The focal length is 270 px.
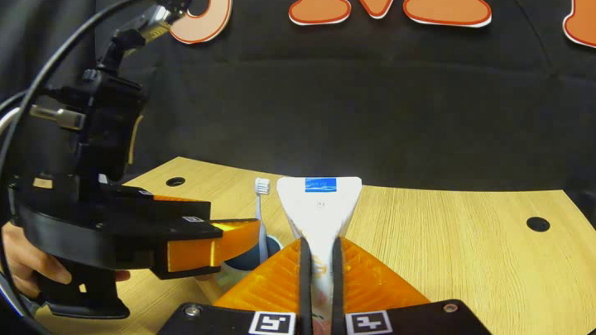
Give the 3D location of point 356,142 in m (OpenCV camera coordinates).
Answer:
(0.134, -0.063, 0.594)

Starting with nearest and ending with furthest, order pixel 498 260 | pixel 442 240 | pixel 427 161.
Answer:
pixel 498 260 → pixel 442 240 → pixel 427 161

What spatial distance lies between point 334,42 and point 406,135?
0.270 meters

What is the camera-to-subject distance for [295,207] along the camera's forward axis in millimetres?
160

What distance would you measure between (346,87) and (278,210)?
350 mm

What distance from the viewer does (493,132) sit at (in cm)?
43.9

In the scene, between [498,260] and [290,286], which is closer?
[290,286]

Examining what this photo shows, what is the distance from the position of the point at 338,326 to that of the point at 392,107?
1.661 ft

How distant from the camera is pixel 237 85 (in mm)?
621

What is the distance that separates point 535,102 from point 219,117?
78.7 cm

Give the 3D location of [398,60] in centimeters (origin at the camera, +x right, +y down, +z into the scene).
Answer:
(19.1, -22.5, 43.4)

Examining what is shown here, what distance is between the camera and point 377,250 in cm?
46.6

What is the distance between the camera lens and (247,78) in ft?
1.962

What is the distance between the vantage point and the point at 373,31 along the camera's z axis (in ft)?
1.358

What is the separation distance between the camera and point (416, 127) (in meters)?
0.510

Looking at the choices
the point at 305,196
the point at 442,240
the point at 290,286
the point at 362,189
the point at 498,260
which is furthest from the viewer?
the point at 362,189

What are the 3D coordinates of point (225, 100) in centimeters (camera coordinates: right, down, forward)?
(-19.6, -19.7, 66.5)

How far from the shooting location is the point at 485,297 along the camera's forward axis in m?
0.301

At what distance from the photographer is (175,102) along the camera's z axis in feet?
2.459

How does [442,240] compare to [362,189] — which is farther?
[362,189]

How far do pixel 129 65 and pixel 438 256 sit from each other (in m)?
1.061

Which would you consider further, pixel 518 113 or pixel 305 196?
pixel 518 113

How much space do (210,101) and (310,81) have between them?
12.28 inches
